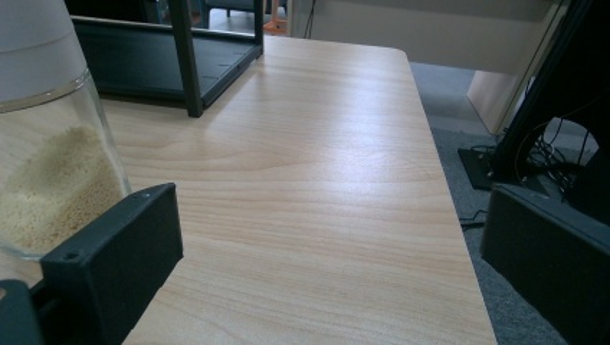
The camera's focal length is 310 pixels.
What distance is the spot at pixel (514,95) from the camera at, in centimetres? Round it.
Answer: ~156cm
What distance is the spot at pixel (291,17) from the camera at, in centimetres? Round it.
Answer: ~154cm
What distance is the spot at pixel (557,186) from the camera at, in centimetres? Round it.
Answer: ~130cm
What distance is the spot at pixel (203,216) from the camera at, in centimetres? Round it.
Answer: ~18cm
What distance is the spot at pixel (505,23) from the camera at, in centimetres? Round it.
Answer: ~144cm
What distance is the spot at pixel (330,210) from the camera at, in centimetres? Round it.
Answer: ~19cm
